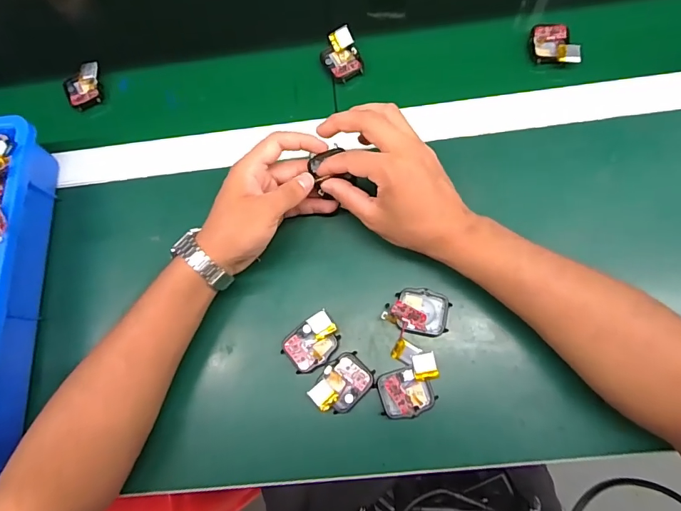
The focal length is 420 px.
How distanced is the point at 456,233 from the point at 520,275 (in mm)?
56

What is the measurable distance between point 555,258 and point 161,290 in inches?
12.18

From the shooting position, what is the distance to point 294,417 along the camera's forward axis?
36.5 cm

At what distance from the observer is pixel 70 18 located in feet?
3.509

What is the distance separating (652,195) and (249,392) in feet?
1.342

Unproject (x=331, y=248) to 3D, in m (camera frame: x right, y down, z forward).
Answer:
(-0.008, -0.007, 0.400)

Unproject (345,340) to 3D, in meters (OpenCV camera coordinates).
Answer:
(0.004, 0.076, 0.374)

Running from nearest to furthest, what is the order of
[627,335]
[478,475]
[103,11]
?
[627,335] → [478,475] → [103,11]

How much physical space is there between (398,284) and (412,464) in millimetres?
151

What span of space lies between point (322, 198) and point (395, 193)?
0.090 metres

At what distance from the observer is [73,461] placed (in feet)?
0.998

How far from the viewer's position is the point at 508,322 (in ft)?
1.200

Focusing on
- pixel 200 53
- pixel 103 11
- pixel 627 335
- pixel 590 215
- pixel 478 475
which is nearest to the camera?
pixel 627 335

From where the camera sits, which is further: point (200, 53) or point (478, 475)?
point (200, 53)

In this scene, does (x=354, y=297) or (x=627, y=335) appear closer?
(x=627, y=335)

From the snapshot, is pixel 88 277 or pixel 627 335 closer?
pixel 627 335

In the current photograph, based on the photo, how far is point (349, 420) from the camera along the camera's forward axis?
35.6 cm

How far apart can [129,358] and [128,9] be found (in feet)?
3.777

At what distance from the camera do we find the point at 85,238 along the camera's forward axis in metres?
0.412

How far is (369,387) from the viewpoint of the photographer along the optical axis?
1.166 feet

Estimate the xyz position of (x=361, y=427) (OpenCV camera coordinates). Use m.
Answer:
(0.018, 0.145, 0.354)

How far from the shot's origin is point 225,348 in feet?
1.244

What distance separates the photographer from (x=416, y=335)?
371 mm
